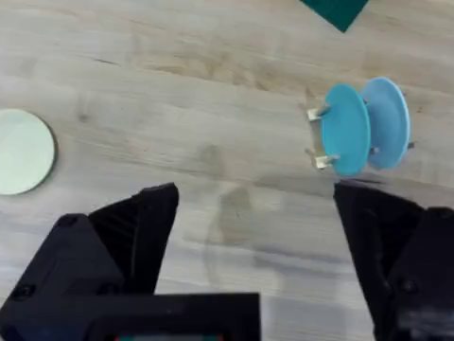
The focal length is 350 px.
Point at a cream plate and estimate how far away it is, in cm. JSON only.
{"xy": [9, 151], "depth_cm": 46.8}
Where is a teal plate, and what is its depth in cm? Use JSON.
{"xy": [346, 130], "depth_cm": 42.7}
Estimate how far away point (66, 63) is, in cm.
48.1
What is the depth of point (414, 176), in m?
0.50
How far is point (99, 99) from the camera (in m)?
0.48
